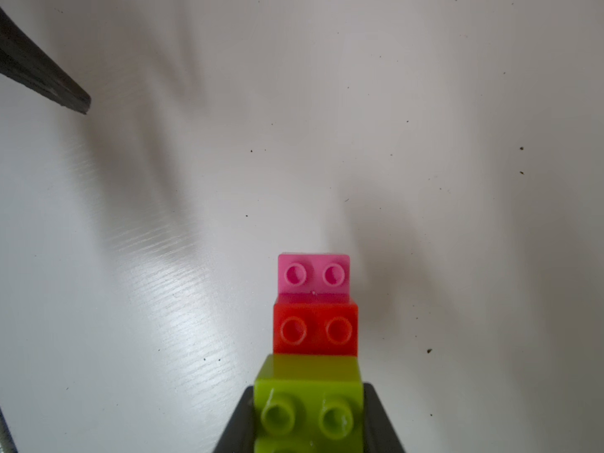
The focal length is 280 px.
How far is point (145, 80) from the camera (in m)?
0.21
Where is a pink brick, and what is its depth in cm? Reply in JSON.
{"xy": [310, 273], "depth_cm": 10.9}
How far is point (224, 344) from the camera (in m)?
0.21
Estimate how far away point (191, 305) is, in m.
0.21
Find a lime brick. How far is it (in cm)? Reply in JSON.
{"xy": [307, 390], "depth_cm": 7.8}
